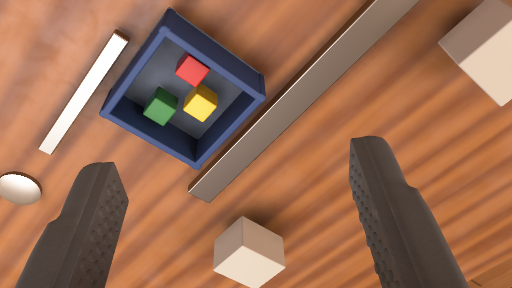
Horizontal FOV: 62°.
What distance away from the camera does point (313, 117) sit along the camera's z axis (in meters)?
0.488

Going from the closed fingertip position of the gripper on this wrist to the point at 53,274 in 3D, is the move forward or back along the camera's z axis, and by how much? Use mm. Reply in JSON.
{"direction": "back", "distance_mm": 37}

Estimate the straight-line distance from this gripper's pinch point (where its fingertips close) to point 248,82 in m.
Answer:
0.293

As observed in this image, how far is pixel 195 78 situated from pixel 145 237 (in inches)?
11.15

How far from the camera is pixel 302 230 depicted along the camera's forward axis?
0.604 metres

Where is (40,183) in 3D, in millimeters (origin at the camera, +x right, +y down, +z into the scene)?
(-269, 49, 534)

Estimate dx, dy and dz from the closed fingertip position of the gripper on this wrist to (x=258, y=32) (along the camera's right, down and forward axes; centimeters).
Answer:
(0.9, -11.9, 29.5)

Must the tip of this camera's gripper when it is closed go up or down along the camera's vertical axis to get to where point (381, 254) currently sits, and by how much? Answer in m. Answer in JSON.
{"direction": "down", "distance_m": 0.018}

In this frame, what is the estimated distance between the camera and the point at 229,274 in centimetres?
53.7

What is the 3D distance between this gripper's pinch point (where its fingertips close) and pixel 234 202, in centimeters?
44.2

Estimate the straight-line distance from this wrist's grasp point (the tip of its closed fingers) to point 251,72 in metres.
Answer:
0.318

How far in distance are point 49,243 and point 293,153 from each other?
429mm

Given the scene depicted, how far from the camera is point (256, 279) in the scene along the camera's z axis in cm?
54.5

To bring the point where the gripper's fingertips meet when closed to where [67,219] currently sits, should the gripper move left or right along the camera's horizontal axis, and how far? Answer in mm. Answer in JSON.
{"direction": "left", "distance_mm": 41}

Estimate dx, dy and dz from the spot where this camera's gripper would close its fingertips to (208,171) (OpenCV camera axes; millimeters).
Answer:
(-51, 25, 384)

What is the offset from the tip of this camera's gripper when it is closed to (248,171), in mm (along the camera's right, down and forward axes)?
(-3, 26, 404)

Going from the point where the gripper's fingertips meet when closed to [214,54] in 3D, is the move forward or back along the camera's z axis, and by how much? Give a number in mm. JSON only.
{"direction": "forward", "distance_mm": 274}

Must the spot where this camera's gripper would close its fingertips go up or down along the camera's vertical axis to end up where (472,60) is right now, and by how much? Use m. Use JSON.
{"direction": "up", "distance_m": 0.080}

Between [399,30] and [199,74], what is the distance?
0.671ft

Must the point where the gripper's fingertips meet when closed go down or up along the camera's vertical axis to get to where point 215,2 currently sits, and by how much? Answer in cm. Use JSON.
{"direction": "up", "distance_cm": 14.2}
